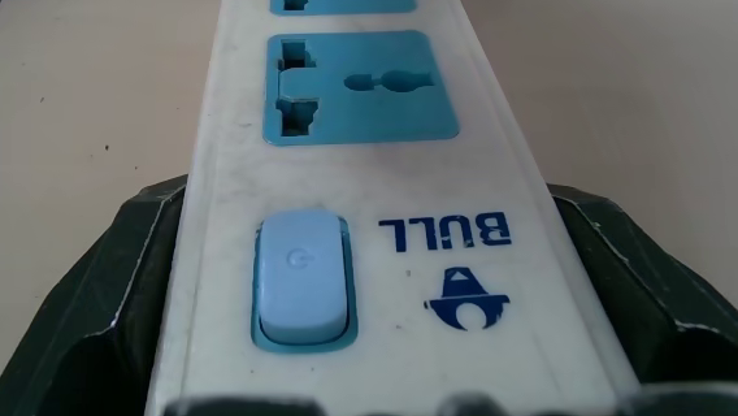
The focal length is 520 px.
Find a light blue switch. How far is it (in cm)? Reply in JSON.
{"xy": [299, 274], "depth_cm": 6.5}
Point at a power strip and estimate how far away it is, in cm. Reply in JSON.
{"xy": [355, 156], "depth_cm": 7.7}
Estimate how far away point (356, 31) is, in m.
0.102
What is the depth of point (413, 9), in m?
0.106
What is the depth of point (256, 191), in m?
0.074
